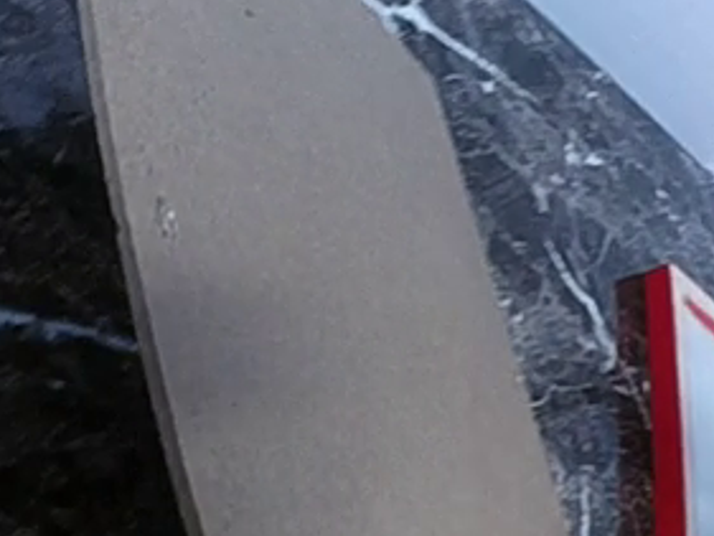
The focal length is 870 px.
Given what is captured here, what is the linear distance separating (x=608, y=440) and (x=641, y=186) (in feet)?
0.660

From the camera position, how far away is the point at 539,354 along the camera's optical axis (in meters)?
0.406

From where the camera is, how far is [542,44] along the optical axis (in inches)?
20.23

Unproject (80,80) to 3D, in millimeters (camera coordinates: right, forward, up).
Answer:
(-89, 266, 59)

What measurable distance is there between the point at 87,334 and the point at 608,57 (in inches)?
18.43

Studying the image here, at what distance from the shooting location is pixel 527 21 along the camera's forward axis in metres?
0.510

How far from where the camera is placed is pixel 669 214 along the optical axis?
1.907 ft

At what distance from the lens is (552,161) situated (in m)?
0.478

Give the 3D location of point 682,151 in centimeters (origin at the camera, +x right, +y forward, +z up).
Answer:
(25.2, 64.0, 9.0)

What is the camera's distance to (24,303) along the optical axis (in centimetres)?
23.1

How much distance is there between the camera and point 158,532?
23.9 cm

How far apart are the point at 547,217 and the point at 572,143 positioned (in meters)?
0.073

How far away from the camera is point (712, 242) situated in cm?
63.3

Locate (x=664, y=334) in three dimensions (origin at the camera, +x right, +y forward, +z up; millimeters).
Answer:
(181, 493, -40)

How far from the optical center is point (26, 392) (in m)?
0.224

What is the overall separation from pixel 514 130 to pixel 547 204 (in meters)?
0.043

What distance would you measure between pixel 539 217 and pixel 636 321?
101 mm
